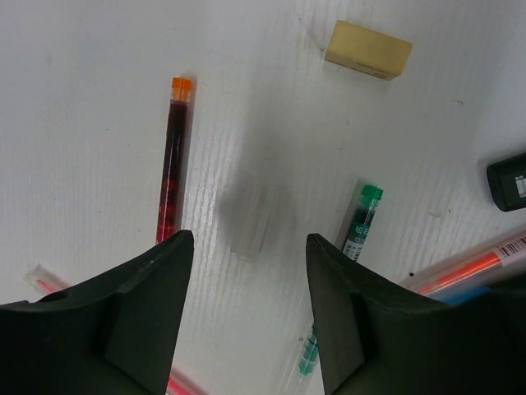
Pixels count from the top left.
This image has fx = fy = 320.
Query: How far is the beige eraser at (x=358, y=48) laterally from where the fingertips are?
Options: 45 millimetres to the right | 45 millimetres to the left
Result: 45 millimetres to the right
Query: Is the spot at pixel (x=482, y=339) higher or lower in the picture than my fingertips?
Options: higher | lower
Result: lower
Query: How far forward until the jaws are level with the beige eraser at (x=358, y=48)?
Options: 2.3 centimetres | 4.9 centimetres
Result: 4.9 centimetres
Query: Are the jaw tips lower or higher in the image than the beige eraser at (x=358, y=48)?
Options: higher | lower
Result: lower
